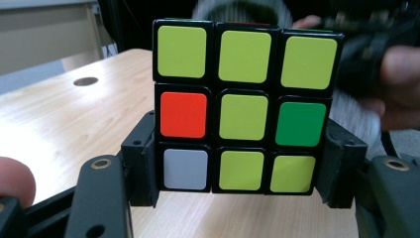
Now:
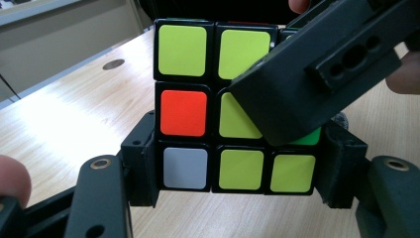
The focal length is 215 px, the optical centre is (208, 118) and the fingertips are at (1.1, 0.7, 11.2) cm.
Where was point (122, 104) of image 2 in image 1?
[101, 122]
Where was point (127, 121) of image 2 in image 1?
[108, 140]
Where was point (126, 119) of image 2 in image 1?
[107, 137]
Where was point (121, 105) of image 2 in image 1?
[100, 123]
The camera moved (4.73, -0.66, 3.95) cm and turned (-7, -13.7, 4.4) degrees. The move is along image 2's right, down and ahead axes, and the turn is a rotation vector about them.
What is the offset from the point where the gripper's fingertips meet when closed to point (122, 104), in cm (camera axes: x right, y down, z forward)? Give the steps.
In image 1: (101, 122)
Lens distortion: small
Corrected for the turn = (101, 122) rotated by (7, 13.7, -4.4) degrees = (159, 102)
Shift in x = 159 - 122 = 37 px
Pixels from centre = 159 - 208 = -49 px
Depth = (focal length * move right - pixels from centre * move ahead) / shift = (215 * 4.73 - (-49) * 3.95) / 37 = (1016.95 - (-193.55)) / 37 = 1210.5 / 37 = 32.7 cm
Right of the camera = (x - centre x) * depth / focal length = (122 - 208) * 32.7 / 215 = -13.1 cm
Down from the camera = (y - centre y) * depth / focal length = (104 - 118) * 32.7 / 215 = -2.1 cm
Offset = (right, down, depth) - fingertips = (-13.1, -2.1, 32.7) - (1.1, 0.7, 11.2) = (-14.2, -2.8, 21.5) cm
Would the fingertips close on that exact spot? no
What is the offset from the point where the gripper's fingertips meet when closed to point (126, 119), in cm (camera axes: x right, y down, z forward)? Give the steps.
In image 1: (107, 137)
Lens distortion: small
Corrected for the turn = (107, 137) rotated by (7, 13.7, -4.4) degrees = (165, 115)
Shift in x = 165 - 126 = 39 px
Pixels from centre = 165 - 208 = -43 px
Depth = (focal length * move right - pixels from centre * move ahead) / shift = (215 * 4.73 - (-43) * 3.95) / 39 = (1016.95 - (-169.85)) / 39 = 1186.8 / 39 = 30.4 cm
Right of the camera = (x - centre x) * depth / focal length = (126 - 208) * 30.4 / 215 = -11.6 cm
Down from the camera = (y - centre y) * depth / focal length = (119 - 118) * 30.4 / 215 = 0.1 cm
Offset = (right, down, depth) - fingertips = (-11.6, 0.1, 30.4) - (1.1, 0.7, 11.2) = (-12.7, -0.6, 19.2) cm
Would the fingertips close on that exact spot? no
